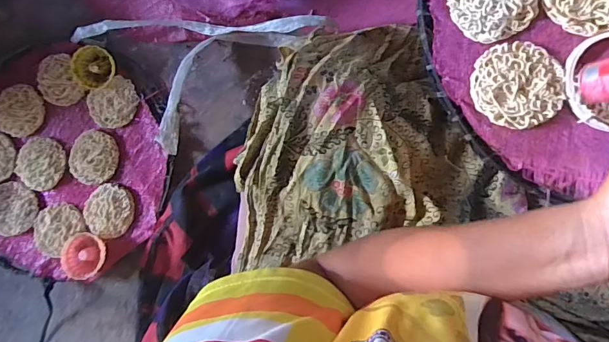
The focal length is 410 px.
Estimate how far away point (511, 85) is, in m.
0.360
